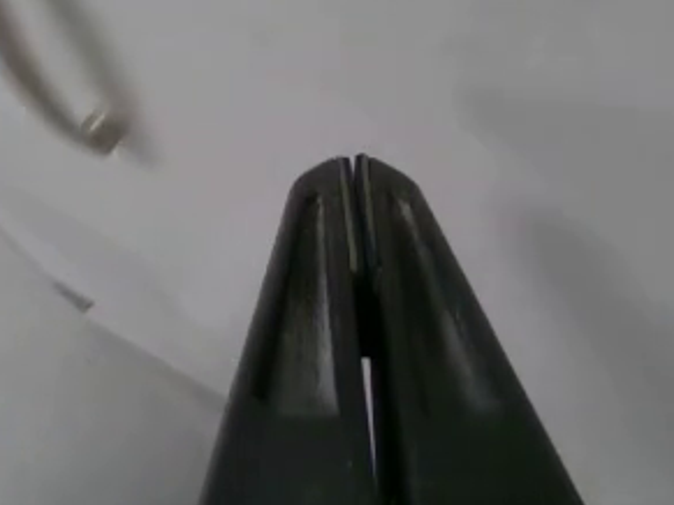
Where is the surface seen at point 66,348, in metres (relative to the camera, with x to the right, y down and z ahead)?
(-0.348, 0.122, 0.964)

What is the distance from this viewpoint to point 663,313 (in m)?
0.21

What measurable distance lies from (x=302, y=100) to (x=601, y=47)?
88 mm

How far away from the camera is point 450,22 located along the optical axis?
156mm

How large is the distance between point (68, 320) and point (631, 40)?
0.94m

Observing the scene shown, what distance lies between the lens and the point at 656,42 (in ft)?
0.45

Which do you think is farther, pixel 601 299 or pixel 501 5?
pixel 601 299

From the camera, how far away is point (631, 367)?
0.822ft

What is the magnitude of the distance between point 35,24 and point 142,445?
2.476 ft

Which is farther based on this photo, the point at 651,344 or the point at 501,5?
the point at 651,344

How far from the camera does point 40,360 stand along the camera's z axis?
0.96 m

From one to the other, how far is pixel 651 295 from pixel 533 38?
9.1 cm

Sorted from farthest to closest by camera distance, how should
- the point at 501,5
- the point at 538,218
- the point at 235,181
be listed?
1. the point at 235,181
2. the point at 538,218
3. the point at 501,5

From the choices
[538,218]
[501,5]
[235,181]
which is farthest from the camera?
[235,181]

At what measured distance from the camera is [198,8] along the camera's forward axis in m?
0.20

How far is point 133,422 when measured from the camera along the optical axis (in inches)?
36.62

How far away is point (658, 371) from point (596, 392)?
0.04m

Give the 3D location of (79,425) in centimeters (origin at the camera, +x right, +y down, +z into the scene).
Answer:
(-31.8, 21.1, 93.2)

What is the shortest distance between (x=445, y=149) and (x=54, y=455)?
861mm

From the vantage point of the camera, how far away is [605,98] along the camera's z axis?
0.503 ft

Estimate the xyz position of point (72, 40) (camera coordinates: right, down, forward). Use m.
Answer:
(-0.087, -0.070, 0.244)

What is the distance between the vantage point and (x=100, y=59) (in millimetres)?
247
